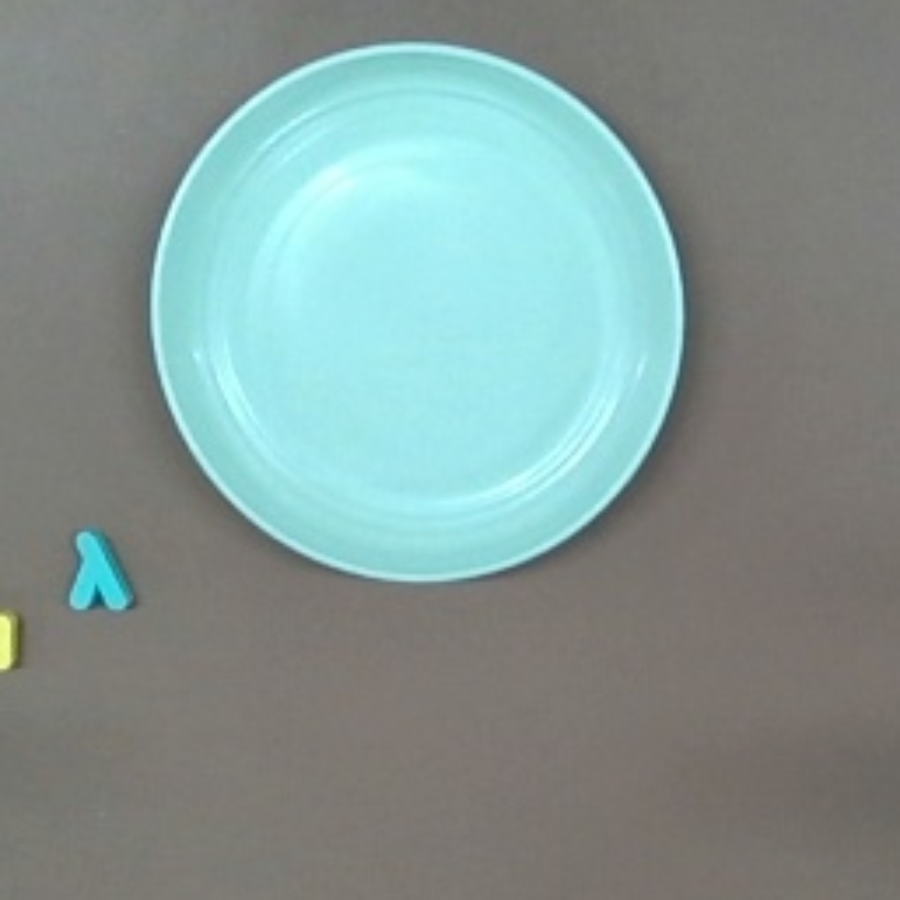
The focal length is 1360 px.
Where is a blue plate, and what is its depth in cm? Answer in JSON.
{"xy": [421, 267], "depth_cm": 51.9}
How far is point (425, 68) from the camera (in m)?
0.486
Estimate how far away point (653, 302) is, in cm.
50.8
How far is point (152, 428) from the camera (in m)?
0.541
